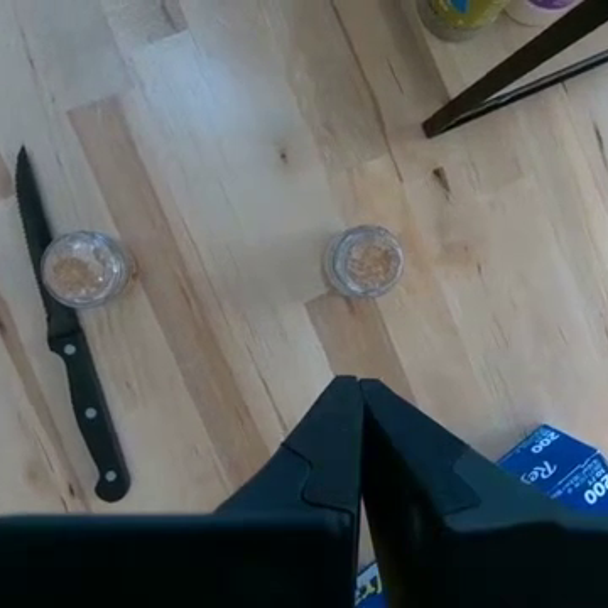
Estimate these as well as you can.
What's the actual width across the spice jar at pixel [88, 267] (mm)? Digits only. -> 39
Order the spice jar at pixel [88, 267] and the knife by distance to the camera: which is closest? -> spice jar
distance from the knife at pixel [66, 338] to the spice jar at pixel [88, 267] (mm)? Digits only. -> 70
